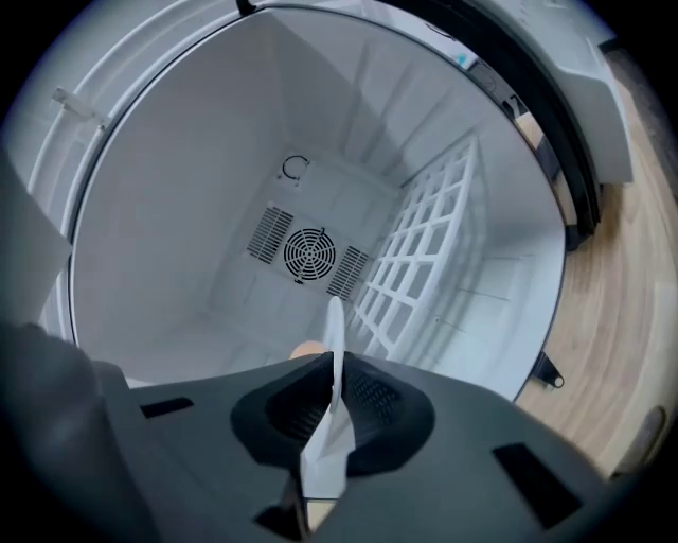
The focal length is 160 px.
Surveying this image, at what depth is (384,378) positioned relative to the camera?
0.068m

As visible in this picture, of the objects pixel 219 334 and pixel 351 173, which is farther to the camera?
pixel 351 173

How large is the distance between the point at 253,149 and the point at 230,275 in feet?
0.634

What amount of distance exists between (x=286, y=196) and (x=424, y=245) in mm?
218

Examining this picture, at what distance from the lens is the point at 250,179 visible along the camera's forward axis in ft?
0.662

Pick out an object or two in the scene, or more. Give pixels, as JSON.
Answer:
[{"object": "open fridge", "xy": [181, 213]}, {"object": "egg", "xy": [305, 351]}, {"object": "wire shelf", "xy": [424, 256]}, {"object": "white plate", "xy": [336, 319]}]

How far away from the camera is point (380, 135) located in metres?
0.160

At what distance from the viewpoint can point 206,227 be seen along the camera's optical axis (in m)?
0.164

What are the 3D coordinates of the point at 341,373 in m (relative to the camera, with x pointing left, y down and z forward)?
(-0.002, 0.067, 0.098)

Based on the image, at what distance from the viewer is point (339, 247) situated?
0.256 m

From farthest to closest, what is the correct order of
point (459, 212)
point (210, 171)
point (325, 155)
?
point (325, 155)
point (210, 171)
point (459, 212)

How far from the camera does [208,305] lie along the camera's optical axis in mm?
225

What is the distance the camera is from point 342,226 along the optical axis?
0.831ft

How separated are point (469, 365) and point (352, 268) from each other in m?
0.228

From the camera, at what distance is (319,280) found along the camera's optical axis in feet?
0.837

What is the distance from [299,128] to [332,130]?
61mm

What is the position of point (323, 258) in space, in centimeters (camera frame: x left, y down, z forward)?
(2.4, -2.5, 25.1)

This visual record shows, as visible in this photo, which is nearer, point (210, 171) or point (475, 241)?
point (210, 171)
